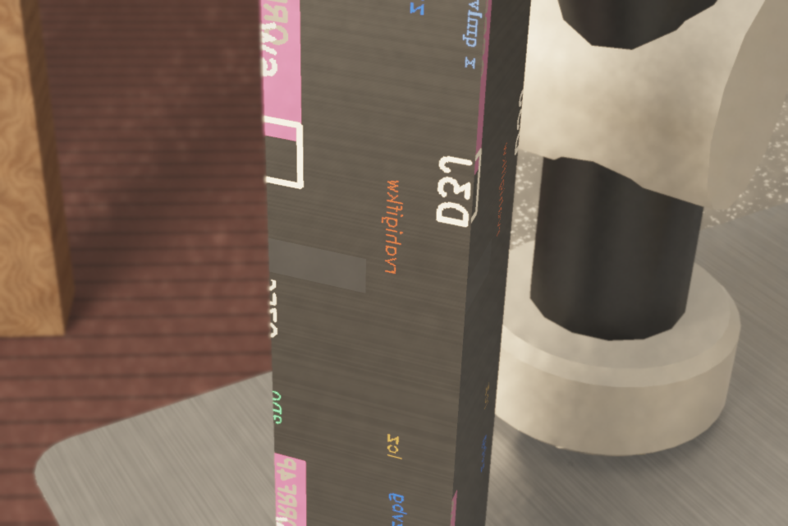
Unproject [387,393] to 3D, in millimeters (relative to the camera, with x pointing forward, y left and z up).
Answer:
(293, 2, -29)

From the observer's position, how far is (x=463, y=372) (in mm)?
285

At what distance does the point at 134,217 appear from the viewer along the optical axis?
2266 mm

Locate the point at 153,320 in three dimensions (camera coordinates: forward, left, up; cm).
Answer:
(200.3, 37.3, -9.0)

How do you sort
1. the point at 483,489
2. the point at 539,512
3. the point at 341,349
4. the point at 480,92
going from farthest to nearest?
the point at 539,512, the point at 483,489, the point at 341,349, the point at 480,92

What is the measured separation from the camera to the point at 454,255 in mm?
267

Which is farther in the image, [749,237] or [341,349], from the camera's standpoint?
[749,237]

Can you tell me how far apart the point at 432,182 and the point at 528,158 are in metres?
0.333

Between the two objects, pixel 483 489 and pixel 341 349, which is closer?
pixel 341 349

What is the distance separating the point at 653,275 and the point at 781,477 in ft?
0.254

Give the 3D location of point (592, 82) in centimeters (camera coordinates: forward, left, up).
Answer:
(35.9, -5.5, 5.0)

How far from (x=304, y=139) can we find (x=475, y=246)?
4.2 centimetres

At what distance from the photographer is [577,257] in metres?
0.397

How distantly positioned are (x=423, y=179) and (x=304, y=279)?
4.0 centimetres

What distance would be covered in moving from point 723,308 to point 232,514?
172 millimetres

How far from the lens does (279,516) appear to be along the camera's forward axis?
0.326 metres

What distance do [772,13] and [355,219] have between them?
153mm

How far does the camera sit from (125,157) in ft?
8.046

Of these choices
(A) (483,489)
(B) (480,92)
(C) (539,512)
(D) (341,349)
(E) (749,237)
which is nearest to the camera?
(B) (480,92)

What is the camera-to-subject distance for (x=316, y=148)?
0.266 m

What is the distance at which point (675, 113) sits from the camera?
0.349 metres

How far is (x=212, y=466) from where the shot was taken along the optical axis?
405mm

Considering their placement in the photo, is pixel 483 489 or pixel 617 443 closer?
pixel 483 489
